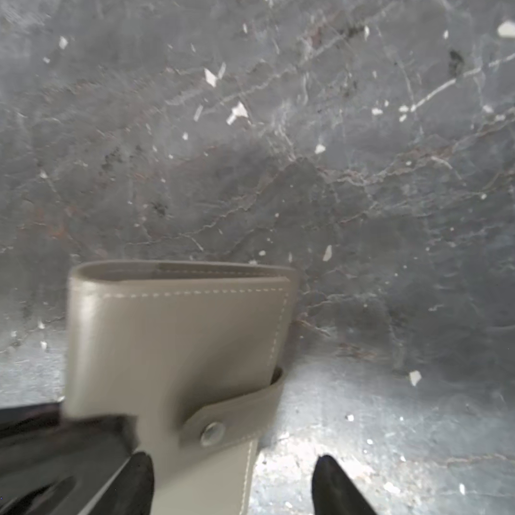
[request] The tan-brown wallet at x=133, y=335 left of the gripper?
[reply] Yep
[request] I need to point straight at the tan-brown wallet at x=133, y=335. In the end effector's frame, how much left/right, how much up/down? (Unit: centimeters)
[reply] left by 2.9, then up by 3.6
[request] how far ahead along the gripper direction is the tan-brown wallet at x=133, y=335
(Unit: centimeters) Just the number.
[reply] 1.2
